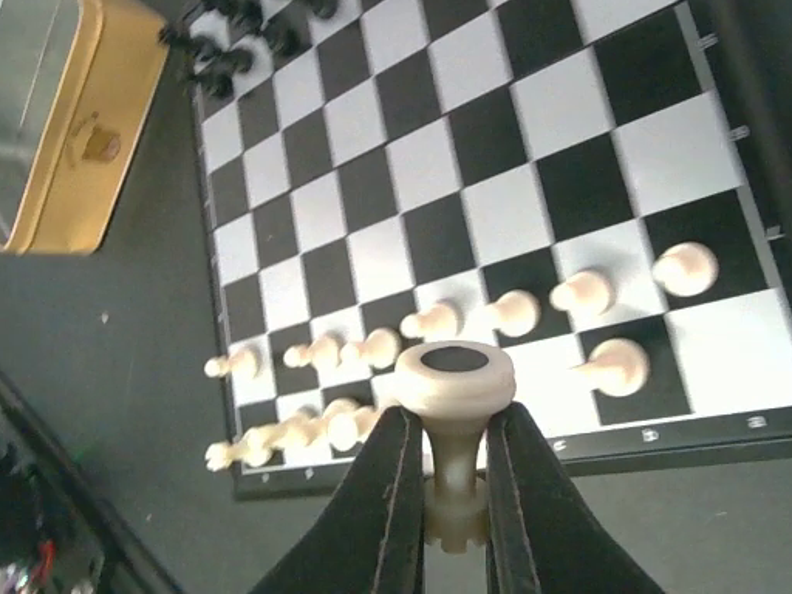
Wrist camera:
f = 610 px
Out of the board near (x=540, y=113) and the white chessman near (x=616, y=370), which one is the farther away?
Farther: the board
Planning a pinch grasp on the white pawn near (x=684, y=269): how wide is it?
I'd say 1.7 cm.
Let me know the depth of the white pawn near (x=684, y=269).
The white pawn near (x=684, y=269) sits about 18.0 cm away.
